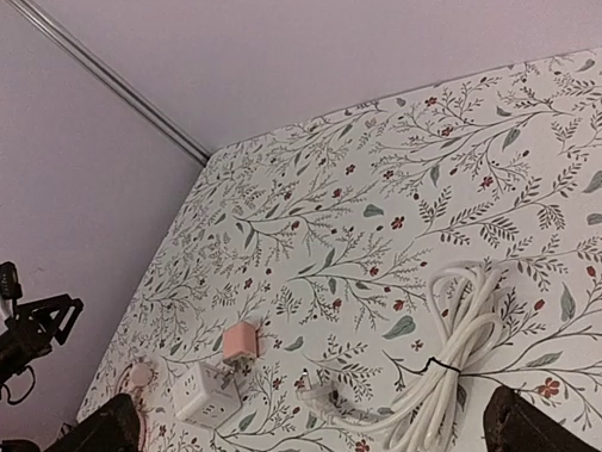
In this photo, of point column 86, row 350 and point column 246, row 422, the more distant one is point column 86, row 350.
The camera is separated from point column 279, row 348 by 45.2 centimetres.
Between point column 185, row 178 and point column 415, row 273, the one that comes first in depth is point column 415, row 273.
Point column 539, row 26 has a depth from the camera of 37.6 centimetres.
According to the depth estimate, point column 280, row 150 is 73.2 centimetres from the camera.
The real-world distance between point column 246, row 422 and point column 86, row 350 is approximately 55.4 centimetres.
